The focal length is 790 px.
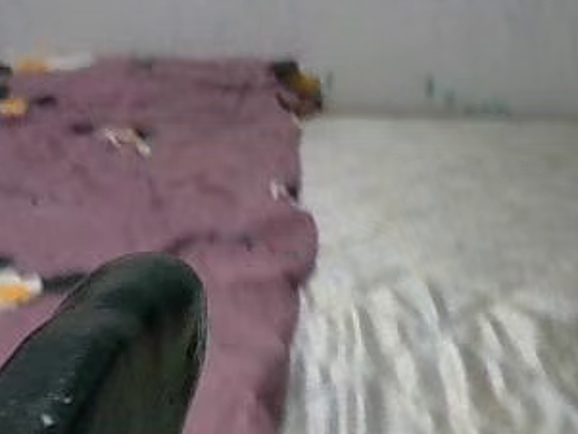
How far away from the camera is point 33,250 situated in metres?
0.765

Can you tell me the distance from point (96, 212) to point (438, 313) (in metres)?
0.397

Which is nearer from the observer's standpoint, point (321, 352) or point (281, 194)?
point (321, 352)

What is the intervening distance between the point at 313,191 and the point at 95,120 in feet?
1.244

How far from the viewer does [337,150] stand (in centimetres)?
118.1

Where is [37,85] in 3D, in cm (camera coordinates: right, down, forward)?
(-39.1, -20.6, 131.1)

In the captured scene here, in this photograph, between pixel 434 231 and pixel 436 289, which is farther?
pixel 434 231

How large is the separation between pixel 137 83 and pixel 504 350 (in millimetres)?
907

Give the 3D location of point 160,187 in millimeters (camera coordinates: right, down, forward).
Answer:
(-145, -33, 934)

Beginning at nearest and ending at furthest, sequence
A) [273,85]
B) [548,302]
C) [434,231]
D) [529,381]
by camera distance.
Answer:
[529,381] → [548,302] → [434,231] → [273,85]

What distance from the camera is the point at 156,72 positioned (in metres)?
1.371

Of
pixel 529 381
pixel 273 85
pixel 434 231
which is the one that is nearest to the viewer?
pixel 529 381

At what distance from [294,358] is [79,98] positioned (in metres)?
0.807

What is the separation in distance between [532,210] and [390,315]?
33.4 cm

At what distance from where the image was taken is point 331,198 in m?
0.953

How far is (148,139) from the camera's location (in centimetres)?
112.0

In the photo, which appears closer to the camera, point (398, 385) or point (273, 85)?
point (398, 385)

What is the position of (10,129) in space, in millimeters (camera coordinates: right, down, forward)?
(-376, -118, 1141)

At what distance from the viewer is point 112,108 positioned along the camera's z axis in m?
1.240

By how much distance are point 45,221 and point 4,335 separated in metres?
0.250

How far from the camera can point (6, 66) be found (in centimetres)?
139.3

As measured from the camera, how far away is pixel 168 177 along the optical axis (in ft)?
3.170

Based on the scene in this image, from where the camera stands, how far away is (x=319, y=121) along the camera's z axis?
1367 mm
